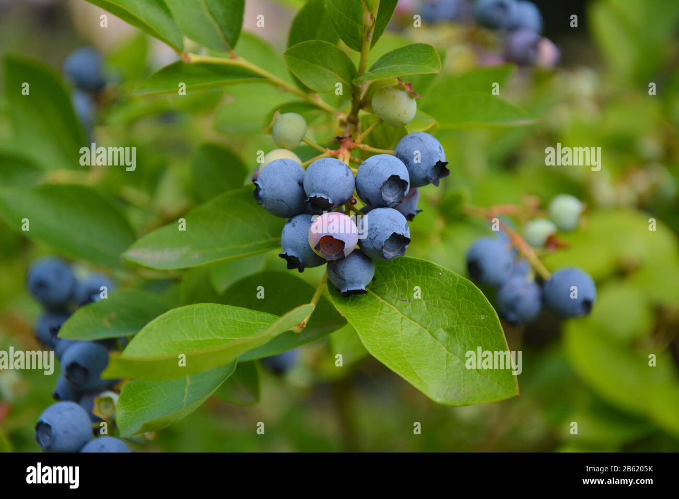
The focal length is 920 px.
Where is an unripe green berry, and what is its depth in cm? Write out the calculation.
Pixel: (394, 105)
Endpoints: (375, 94), (414, 115)
Apparent size = √((414 - 375)² + (115 - 94)²) = 44 px
True size ≈ 1.1 cm
Depth = focal length · true size / apparent size = 920 · 1.1 / 44 = 23.0 cm
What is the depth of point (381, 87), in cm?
23.6
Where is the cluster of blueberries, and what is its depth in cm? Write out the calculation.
Pixel: (73, 360)
Endpoints: (58, 259), (81, 451)
Apparent size = √((81 - 58)² + (451 - 259)²) = 193 px
True size ≈ 5.6 cm
Depth = focal length · true size / apparent size = 920 · 5.6 / 193 = 26.7 cm
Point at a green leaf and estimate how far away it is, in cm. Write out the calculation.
Pixel: (197, 340)
Endpoints: (102, 375), (312, 309)
Apparent size = √((312 - 102)² + (375 - 309)²) = 220 px
True size ≈ 5.1 cm
Depth = focal length · true size / apparent size = 920 · 5.1 / 220 = 21.3 cm
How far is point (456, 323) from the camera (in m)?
0.23
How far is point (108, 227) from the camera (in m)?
0.30
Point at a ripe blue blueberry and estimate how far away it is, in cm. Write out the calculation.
Pixel: (281, 189)
Endpoints: (277, 159), (285, 218)
Apparent size = √((285 - 277)² + (218 - 159)²) = 60 px
True size ≈ 1.5 cm
Depth = focal length · true size / apparent size = 920 · 1.5 / 60 = 23.0 cm
